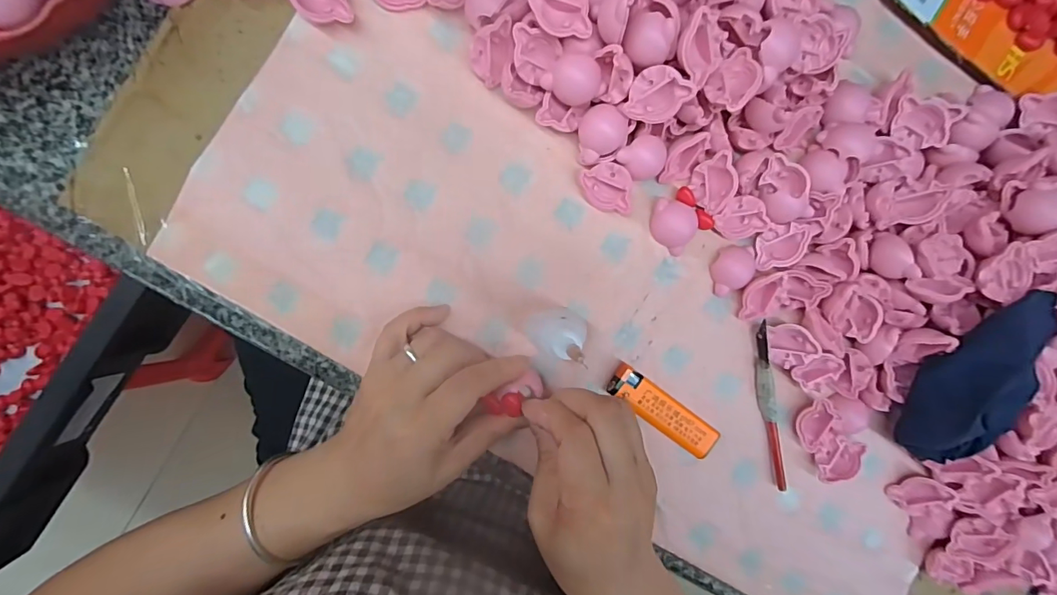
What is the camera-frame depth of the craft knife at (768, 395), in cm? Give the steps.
Opposite edges: (758, 325), (779, 490)
Physical size across the view ≈ 11.2 cm
Size in the image = √((779 - 758)² + (490 - 325)²) = 166 px
Focal length ≈ 460 px
Distance = focal length × physical size / size in the image = 460 × 11.2 / 166 = 31.0 cm
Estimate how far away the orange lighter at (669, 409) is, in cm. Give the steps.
Opposite edges: (612, 375), (712, 448)
Physical size across the view ≈ 8.1 cm
Size in the image = √((712 - 612)² + (448 - 375)²) = 124 px
Distance = focal length × physical size / size in the image = 460 × 8.1 / 124 = 30.0 cm
